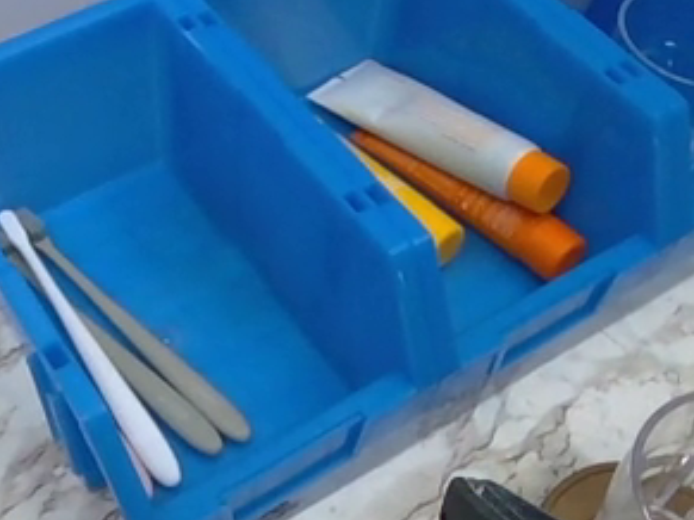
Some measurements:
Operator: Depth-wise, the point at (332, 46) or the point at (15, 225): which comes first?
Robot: The point at (15, 225).
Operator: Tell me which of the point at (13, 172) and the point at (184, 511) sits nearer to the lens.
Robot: The point at (184, 511).
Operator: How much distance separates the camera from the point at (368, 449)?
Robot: 45.4 cm.
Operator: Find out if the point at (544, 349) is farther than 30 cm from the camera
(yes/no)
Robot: Yes.
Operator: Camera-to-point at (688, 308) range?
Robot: 53.7 cm.
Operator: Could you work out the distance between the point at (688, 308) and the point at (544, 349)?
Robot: 8.9 cm.
